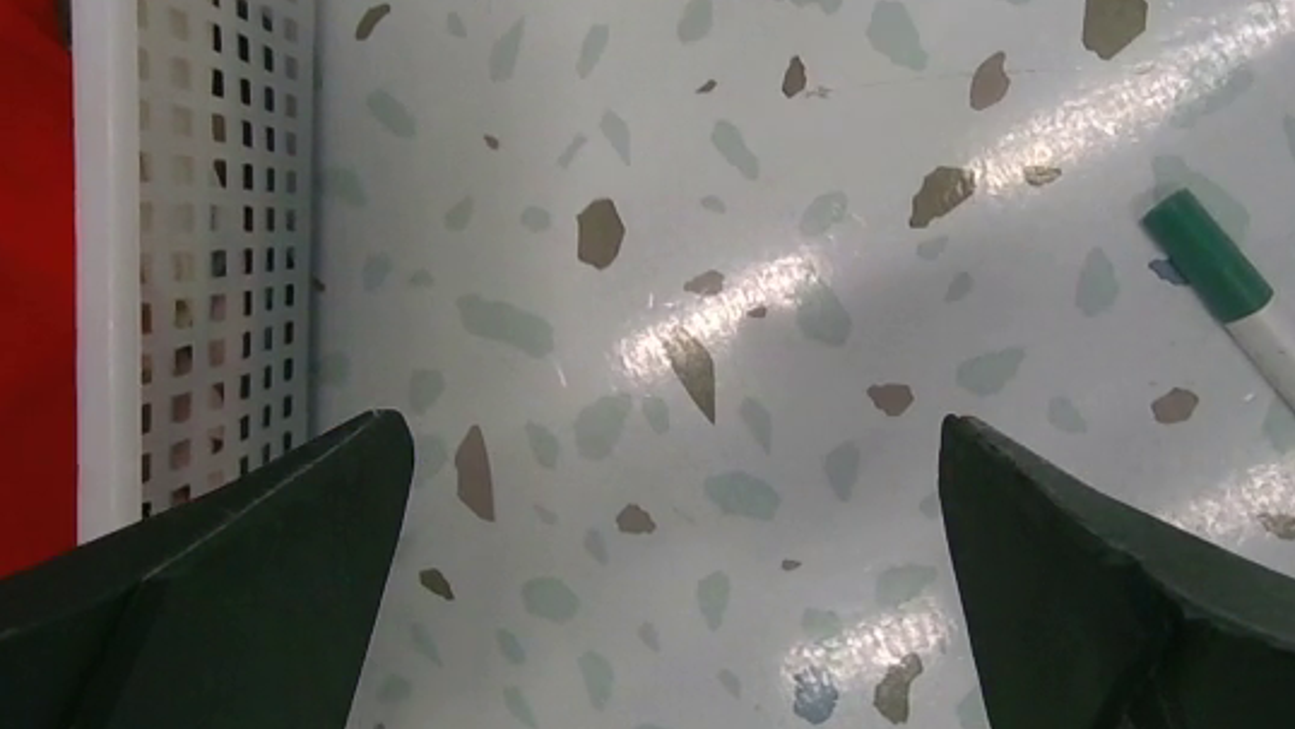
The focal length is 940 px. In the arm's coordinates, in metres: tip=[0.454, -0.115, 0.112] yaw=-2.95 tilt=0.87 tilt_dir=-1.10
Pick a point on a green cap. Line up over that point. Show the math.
Green cap: pixel (1180, 224)
Spot straight below the gripper: (806, 367)
Gap right in the image ~ 0.087 m
Gap up in the image ~ 0.036 m
Image right, in the arm's axes = (cos(yaw), sin(yaw)) = (cos(-2.95), sin(-2.95)) = (-0.982, -0.190)
Image up, in the arm's axes = (-sin(yaw), cos(yaw)) = (0.190, -0.982)
Move = gap right * image right + gap up * image up = 0.087 * (-0.982, -0.190) + 0.036 * (0.190, -0.982) = (-0.079, -0.052) m
Target = tip + move = (0.454, -0.115) + (-0.079, -0.052) = (0.375, -0.167) m
Length of the move = sqrt((-0.079)**2 + (-0.052)**2) = 0.095 m
Lined up already (within 0.02 m)? 0.095 >= 0.02, so no
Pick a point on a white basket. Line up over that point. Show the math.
White basket: pixel (191, 1)
Spot straight below the gripper: (806, 367)
Gap right in the image ~ -0.123 m
Gap up in the image ~ 0.085 m
Image right, in the arm's axes = (cos(yaw), sin(yaw)) = (cos(-2.95), sin(-2.95)) = (-0.982, -0.190)
Image up, in the arm's axes = (-sin(yaw), cos(yaw)) = (0.190, -0.982)
Move = gap right * image right + gap up * image up = -0.123 * (-0.982, -0.190) + 0.085 * (0.190, -0.982) = (0.137, -0.060) m
Target = tip + move = (0.454, -0.115) + (0.137, -0.060) = (0.591, -0.175) m
Length of the move = sqrt(0.137**2 + (-0.060)**2) = 0.150 m
Lined up already (within 0.02 m)? 0.150 >= 0.02, so no
